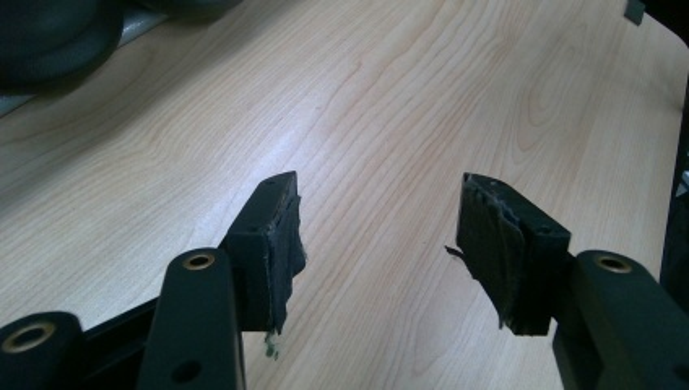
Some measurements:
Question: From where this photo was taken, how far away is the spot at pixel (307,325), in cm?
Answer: 16.9cm.

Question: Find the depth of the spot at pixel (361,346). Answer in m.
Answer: 0.171m.

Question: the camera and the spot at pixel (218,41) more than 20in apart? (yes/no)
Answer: No.

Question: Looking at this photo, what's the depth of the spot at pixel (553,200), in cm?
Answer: 24.5cm.

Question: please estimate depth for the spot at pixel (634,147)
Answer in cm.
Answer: 29.6cm.

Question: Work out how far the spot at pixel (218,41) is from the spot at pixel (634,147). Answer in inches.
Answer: 13.3in.

